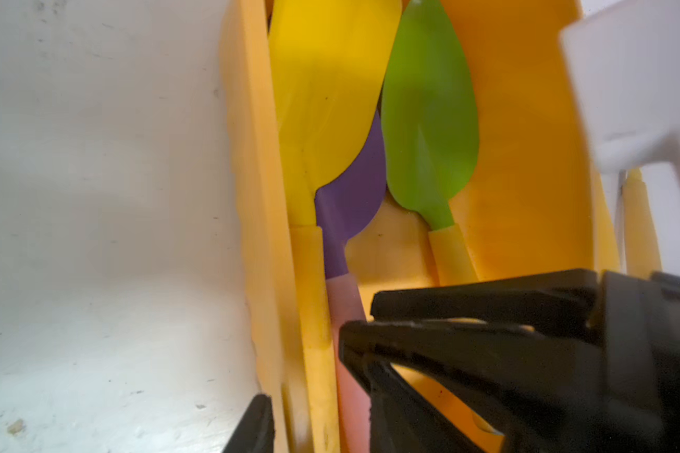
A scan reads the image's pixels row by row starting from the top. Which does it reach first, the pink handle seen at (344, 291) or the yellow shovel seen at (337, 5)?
The yellow shovel
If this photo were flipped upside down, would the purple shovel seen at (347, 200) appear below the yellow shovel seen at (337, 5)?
No
